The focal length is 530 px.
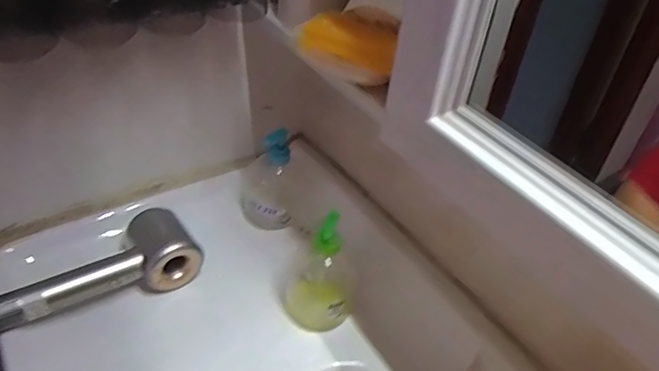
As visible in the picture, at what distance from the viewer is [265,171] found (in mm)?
774

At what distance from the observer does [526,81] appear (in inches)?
59.47

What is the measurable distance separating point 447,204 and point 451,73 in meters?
0.33

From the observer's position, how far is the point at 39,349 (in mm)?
629

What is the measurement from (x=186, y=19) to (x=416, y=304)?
44.4 centimetres

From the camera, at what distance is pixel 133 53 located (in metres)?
0.57

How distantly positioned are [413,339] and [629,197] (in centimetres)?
33.6

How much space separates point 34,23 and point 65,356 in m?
0.38

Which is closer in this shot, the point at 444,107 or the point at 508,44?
the point at 444,107

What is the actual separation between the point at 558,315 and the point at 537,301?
0.03 m

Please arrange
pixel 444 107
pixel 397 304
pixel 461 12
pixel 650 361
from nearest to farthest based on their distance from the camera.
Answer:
pixel 461 12 → pixel 444 107 → pixel 650 361 → pixel 397 304

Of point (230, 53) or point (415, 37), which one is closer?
point (415, 37)

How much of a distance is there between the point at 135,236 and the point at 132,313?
99 mm

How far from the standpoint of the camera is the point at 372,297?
2.285 feet

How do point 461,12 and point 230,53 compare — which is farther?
point 230,53

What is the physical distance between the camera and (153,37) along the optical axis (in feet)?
1.86

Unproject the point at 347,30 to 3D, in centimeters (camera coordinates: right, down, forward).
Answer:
(1.9, -15.8, 52.6)

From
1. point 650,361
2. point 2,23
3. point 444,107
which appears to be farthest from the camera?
point 650,361

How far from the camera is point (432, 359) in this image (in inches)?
25.42

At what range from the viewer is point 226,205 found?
0.81m

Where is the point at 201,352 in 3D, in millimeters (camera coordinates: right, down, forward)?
(-166, 216, 696)

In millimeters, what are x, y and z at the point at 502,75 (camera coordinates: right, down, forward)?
(376, -238, 1118)

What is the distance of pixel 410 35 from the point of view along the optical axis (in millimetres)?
406
